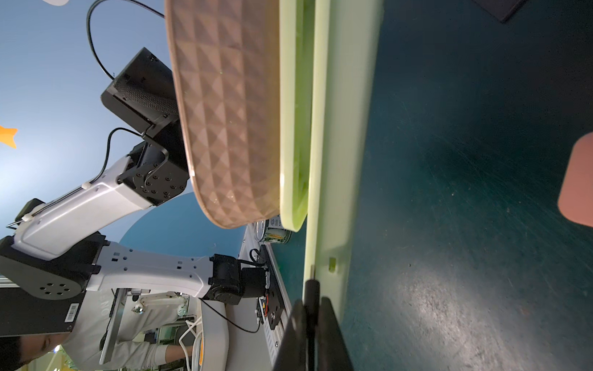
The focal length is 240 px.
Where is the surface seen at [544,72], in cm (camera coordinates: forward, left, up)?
(17.2, -18.5, 7.9)

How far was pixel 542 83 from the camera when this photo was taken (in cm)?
17.2

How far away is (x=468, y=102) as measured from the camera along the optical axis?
0.220 m

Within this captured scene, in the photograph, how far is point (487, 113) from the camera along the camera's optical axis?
204 millimetres

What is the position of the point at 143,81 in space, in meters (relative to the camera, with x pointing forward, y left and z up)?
(0.249, 0.153, 0.097)

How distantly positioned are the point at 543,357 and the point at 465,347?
0.052m

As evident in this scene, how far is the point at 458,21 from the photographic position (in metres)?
0.239

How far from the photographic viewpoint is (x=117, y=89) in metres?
0.249

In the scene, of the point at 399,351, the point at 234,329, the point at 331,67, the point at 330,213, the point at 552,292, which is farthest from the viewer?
the point at 234,329

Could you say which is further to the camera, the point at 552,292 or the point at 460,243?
the point at 460,243

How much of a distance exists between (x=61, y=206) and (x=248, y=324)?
525mm

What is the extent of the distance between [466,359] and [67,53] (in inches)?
33.88

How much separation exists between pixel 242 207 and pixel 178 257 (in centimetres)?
50.0

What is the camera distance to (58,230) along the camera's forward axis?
35.8 centimetres

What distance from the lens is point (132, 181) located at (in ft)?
1.057

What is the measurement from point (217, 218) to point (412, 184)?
0.740 ft

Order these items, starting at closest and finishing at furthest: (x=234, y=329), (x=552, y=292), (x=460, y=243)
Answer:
1. (x=552, y=292)
2. (x=460, y=243)
3. (x=234, y=329)

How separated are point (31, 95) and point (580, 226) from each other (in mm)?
928

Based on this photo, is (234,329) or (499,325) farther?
(234,329)

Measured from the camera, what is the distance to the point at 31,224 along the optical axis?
0.352 m

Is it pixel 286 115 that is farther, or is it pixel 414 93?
pixel 414 93

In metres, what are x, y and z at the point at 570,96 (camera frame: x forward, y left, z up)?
(0.158, -0.188, 0.057)

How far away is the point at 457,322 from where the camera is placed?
0.206 meters
